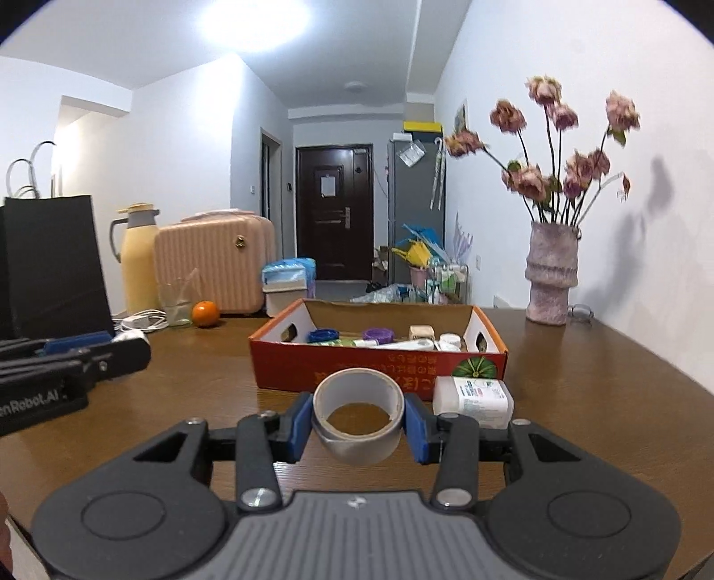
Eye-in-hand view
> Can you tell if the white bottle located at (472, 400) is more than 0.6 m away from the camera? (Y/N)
N
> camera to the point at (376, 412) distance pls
0.38 m
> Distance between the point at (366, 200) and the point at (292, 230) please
1.18 m
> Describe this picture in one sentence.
A robot gripper holds a pale round object above a brown table with a red box of small items, a suitcase and a vase of dried flowers, in a room with a dark door at the back.
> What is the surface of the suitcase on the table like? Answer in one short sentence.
It has vertical ridges.
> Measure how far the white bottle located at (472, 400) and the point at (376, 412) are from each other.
0.11 m
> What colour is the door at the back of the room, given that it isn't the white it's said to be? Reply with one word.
Brown
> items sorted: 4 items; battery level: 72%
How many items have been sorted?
4 items
